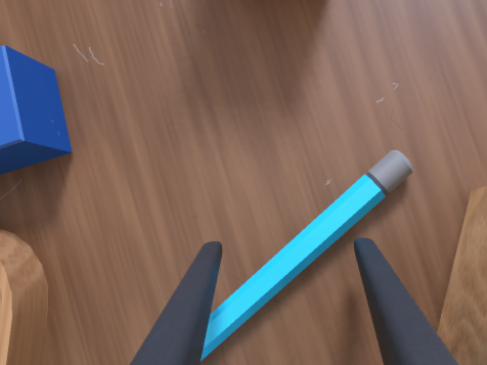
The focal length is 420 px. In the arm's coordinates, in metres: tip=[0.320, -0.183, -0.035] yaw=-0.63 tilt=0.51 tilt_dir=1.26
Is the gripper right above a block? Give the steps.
Block: at (4, 116)
Going straight down, the gripper lands at: (292, 244)
Offset right in the picture ≈ -0.071 m
Offset up in the picture ≈ 0.034 m
Picture right, in the arm's axes = (cos(yaw), sin(yaw)) = (cos(-0.63), sin(-0.63)) = (0.808, -0.589)
Picture up, in the arm's axes = (-sin(yaw), cos(yaw)) = (0.589, 0.808)
Move = offset right × picture right + offset up × picture up = -0.071 × (0.808, -0.589) + 0.034 × (0.589, 0.808) = (-0.037, 0.069) m
New position = tip + move = (0.320, -0.183) + (-0.037, 0.069) = (0.283, -0.114) m
Length of the move = √((-0.037)² + 0.069²) = 0.078 m
Lined up (within 0.02 m)? 0.078 ≥ 0.02, so no
